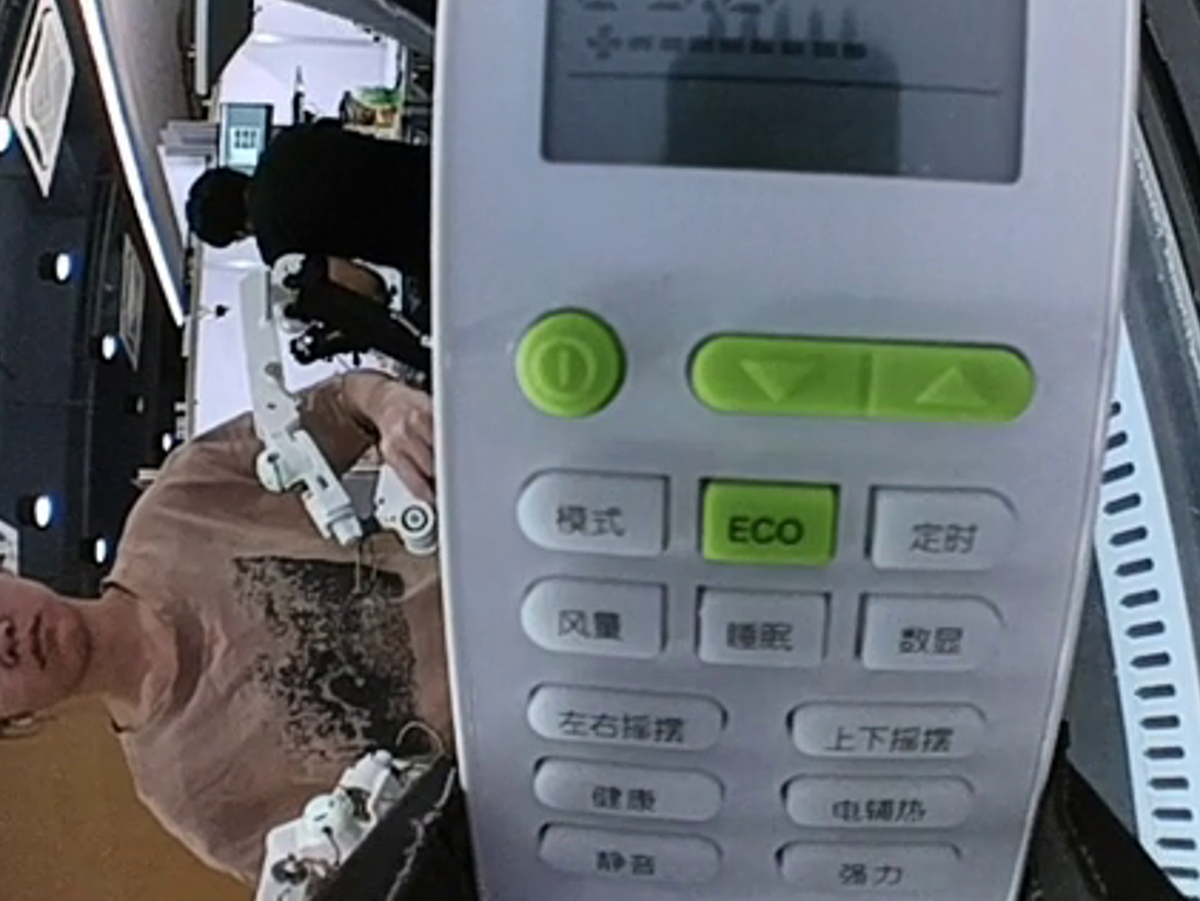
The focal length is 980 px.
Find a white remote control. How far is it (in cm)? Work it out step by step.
Pixel: (788, 35)
Opposite edges: (437, 343), (1113, 343)
Apparent size = 1113 - 437 = 676 px
Real size: about 5.3 cm
Distance = focal length * real size / apparent size = 980 * 5.3 / 676 = 7.7 cm
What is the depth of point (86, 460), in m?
4.518
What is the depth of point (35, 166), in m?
3.967
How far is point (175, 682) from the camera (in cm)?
81.6
